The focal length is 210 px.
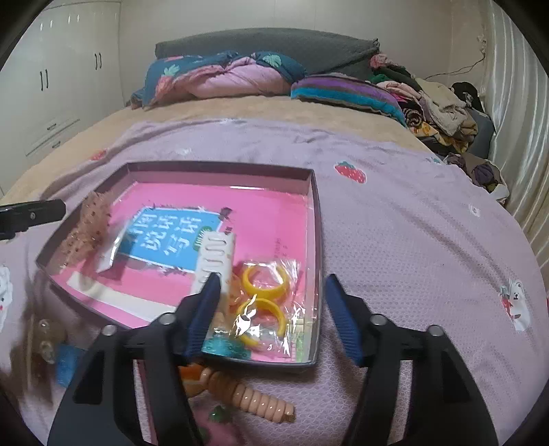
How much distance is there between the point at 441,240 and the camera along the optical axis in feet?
0.692

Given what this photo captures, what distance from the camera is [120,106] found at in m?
1.866

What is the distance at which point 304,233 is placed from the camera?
0.224 metres

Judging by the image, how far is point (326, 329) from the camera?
0.475 feet

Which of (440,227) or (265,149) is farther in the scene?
(265,149)

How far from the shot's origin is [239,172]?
0.275 meters

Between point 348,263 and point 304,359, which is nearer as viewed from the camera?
point 304,359

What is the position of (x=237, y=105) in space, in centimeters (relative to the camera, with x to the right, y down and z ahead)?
(-14.9, -51.3, 79.0)

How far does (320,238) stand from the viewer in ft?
0.566

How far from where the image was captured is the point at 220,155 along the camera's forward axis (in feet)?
1.160

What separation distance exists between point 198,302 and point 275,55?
4.247ft

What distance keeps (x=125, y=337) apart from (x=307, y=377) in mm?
117

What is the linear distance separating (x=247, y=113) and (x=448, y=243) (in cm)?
68.1

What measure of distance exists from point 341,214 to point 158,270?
212 mm

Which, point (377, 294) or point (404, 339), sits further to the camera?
point (377, 294)

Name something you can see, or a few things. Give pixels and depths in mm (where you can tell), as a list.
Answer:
- pink sequined mesh bow [86,230]
- white hair clip [216,264]: 145 mm
- shallow purple box [317,220]: 195 mm
- peach spiral hair tie [247,398]

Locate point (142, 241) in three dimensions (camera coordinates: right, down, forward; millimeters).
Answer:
(-144, 18, 200)

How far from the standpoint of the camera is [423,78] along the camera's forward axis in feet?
4.056
